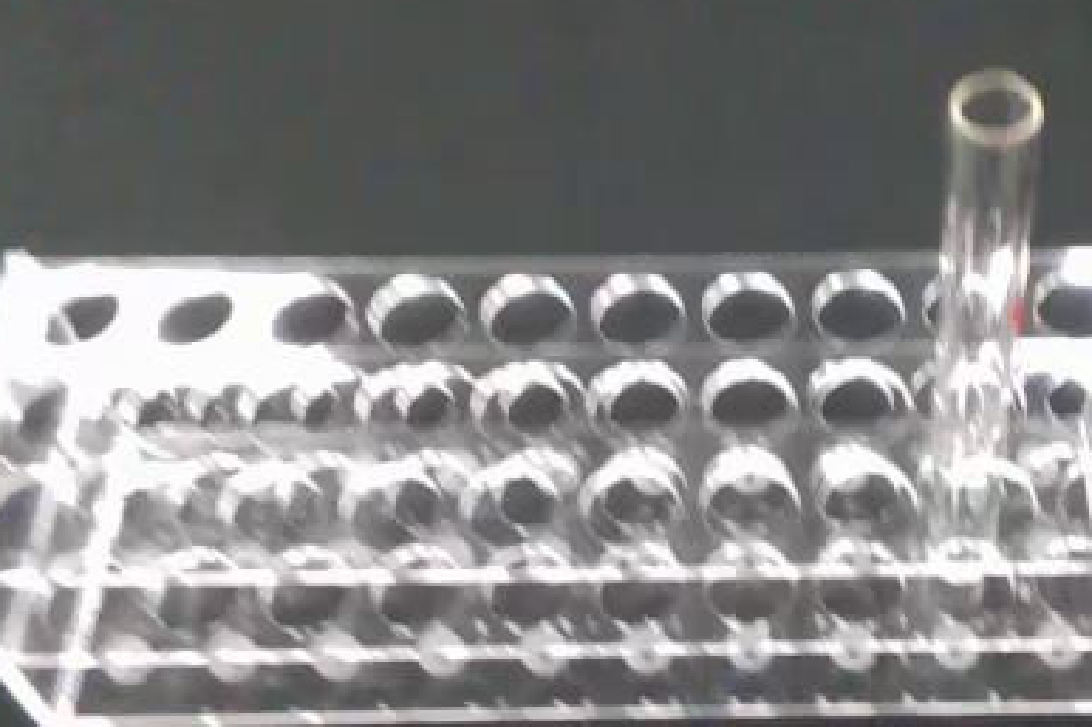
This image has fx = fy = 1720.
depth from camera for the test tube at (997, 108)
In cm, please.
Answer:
Somewhere near 30.1 cm.
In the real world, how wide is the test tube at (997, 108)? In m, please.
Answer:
0.016 m, roughly.
